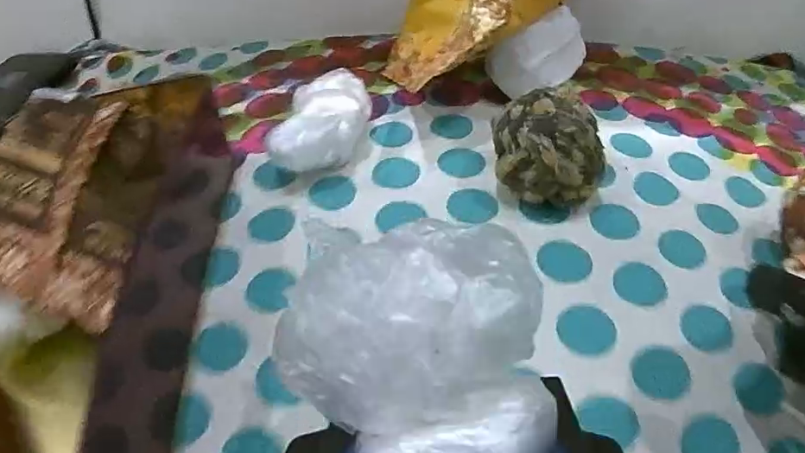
If this photo were placed immediately to the right of another photo, would the woven yarn ball be closer to the join than to this photo's outer edge? no
Tapping the woven yarn ball on its left edge sends it which way, away from the centre or toward the centre of the image? away from the centre
